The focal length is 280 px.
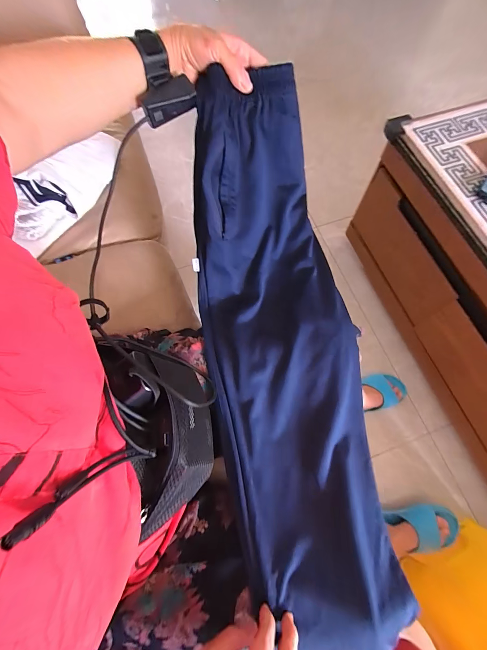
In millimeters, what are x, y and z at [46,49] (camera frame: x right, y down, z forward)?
(-194, -271, 294)

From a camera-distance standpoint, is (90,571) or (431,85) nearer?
(90,571)

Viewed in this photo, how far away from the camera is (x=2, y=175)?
0.830ft

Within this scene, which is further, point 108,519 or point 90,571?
point 108,519

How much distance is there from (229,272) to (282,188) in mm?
157

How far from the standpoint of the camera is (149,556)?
30.5 centimetres

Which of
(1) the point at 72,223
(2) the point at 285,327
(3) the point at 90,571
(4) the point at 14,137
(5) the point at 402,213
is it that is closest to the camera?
(3) the point at 90,571

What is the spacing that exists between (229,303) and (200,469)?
0.25 m

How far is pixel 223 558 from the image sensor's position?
0.33 meters

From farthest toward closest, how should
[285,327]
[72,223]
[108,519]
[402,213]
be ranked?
1. [402,213]
2. [72,223]
3. [285,327]
4. [108,519]

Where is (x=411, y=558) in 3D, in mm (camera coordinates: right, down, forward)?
(424, 588, 656)

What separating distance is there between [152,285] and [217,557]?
0.45 meters

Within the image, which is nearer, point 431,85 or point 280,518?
point 280,518

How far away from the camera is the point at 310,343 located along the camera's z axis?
1.382 ft

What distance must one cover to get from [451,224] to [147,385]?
687 mm

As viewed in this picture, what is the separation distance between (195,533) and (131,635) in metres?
0.12

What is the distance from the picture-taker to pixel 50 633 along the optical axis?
6.77 inches

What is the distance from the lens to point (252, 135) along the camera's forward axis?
0.41m

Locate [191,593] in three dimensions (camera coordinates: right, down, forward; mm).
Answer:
(-60, 316, 311)

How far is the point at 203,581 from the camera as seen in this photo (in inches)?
12.40

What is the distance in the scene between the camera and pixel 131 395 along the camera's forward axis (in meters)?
0.30

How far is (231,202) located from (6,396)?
379mm

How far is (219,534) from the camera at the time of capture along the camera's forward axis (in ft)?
1.15
